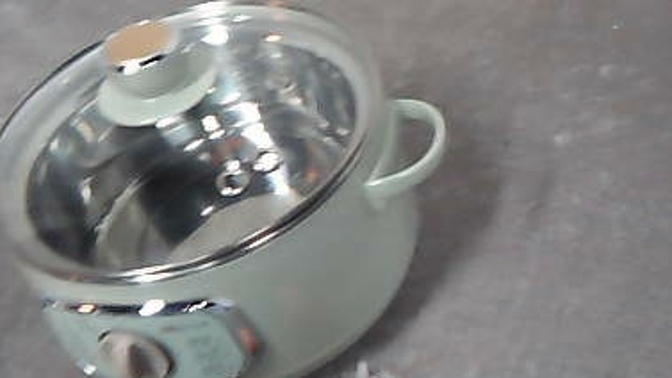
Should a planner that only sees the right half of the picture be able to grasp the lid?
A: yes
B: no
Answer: B: no
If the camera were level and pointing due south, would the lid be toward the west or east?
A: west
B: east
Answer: B: east
